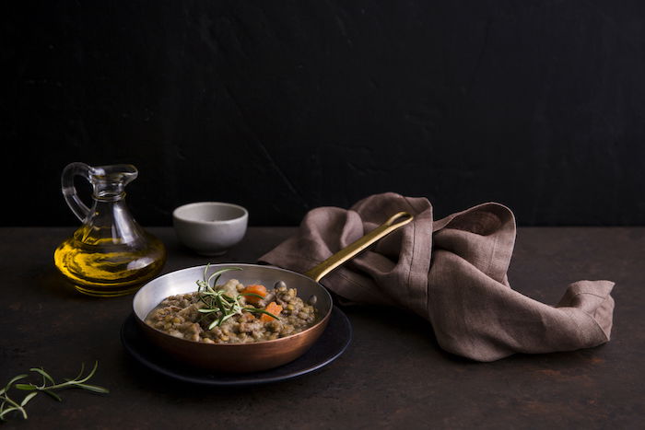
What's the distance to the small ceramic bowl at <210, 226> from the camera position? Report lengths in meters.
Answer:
1.159 m
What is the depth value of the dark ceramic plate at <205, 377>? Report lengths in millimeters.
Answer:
876 mm
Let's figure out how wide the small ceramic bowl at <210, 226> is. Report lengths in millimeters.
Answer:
81 mm
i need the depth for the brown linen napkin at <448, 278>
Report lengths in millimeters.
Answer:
996 mm
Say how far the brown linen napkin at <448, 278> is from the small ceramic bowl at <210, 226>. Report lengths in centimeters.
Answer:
29.9 cm
